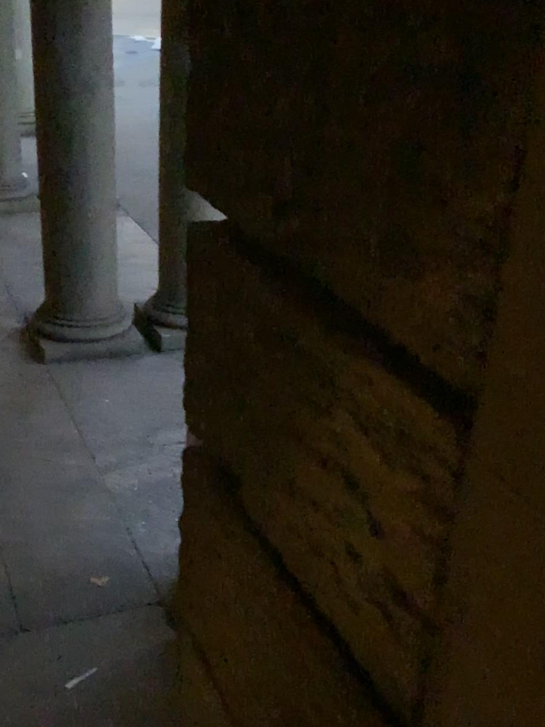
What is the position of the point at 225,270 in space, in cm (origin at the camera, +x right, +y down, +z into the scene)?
(-8, -17, 171)

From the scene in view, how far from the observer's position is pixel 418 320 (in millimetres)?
1115

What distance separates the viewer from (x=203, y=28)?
5.33 ft

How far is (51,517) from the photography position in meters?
3.86

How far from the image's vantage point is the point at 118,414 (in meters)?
4.69

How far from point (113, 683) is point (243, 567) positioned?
147cm

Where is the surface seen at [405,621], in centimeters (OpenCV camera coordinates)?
(17, 33, 122)

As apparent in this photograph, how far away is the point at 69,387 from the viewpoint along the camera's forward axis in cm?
494

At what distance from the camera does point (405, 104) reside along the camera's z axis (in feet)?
3.58

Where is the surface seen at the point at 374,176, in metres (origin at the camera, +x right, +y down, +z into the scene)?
(0.12, -0.23, 1.18)

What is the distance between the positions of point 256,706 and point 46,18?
13.1ft

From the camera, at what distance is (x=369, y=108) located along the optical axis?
1.17 meters

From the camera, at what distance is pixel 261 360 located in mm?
1595

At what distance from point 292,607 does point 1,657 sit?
189cm

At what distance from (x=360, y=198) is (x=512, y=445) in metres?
0.43

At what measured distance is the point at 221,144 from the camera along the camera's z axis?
1.61 metres
